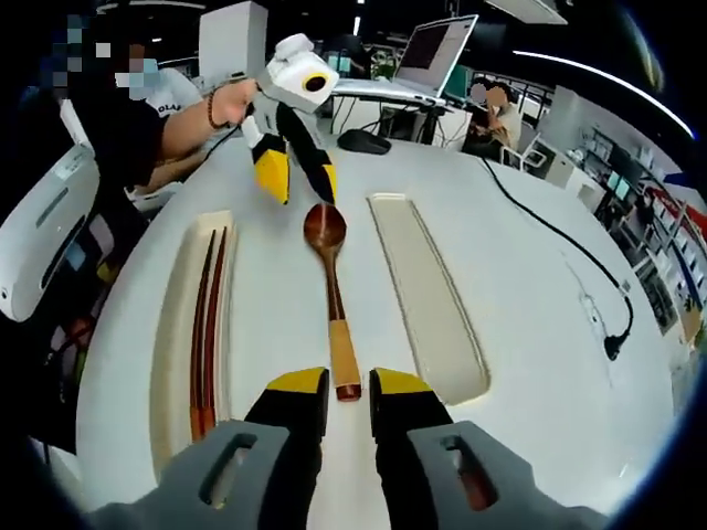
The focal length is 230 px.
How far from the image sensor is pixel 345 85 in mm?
385

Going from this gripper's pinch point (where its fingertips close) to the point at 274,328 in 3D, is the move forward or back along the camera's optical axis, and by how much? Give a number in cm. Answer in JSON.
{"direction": "forward", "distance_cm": 2.9}

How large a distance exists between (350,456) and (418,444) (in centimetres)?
8.5

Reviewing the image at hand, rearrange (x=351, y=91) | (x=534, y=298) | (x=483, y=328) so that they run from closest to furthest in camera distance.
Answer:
(x=483, y=328), (x=534, y=298), (x=351, y=91)

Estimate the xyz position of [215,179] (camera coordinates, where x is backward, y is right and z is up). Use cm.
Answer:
(-29.8, -20.4, 13.1)

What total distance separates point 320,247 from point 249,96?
197 mm

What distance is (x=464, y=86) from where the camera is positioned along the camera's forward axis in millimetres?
1101

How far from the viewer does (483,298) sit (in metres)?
0.193

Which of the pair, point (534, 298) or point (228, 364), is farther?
point (534, 298)

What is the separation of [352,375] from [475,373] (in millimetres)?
92

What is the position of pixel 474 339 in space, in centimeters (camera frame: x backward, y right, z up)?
(-16.0, 9.9, -5.9)

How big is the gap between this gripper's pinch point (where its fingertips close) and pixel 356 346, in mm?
28

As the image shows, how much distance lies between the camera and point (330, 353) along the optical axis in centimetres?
14.9

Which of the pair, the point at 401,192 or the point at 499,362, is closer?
the point at 499,362

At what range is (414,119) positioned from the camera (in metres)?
2.012

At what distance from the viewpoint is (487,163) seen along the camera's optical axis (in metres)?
0.447

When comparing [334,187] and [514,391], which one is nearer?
[514,391]

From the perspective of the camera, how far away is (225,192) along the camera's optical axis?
10.68 inches

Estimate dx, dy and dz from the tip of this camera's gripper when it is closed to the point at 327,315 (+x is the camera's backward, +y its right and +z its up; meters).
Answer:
(-0.041, -0.028, 0.018)

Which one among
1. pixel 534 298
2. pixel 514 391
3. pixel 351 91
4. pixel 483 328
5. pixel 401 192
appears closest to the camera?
pixel 514 391

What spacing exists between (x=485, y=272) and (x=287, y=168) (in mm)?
221

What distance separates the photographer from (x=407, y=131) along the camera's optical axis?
2128mm

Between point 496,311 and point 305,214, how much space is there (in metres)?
0.219

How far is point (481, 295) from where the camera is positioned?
0.641 feet

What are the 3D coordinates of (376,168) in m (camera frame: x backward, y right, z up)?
(-0.350, 0.042, 0.154)

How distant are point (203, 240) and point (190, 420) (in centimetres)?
17.3

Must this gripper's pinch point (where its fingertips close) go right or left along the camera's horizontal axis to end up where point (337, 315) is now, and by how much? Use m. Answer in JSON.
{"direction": "left", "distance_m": 0.020}
